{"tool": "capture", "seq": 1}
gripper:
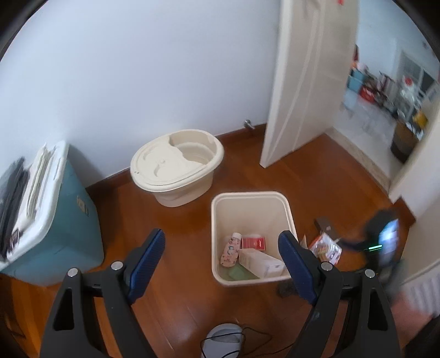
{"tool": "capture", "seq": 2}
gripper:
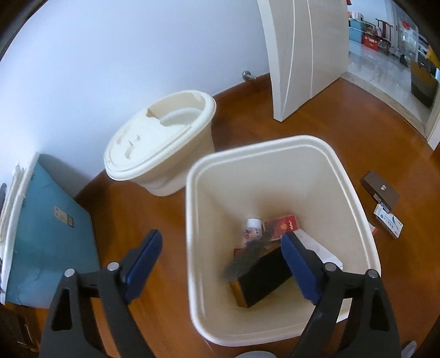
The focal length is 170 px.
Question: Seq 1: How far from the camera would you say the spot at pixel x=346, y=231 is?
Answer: 24.3in

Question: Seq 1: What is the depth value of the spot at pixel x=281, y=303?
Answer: 18.1in

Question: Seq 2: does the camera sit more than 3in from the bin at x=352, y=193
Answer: Yes

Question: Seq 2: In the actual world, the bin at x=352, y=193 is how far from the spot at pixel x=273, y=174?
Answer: 5.2in

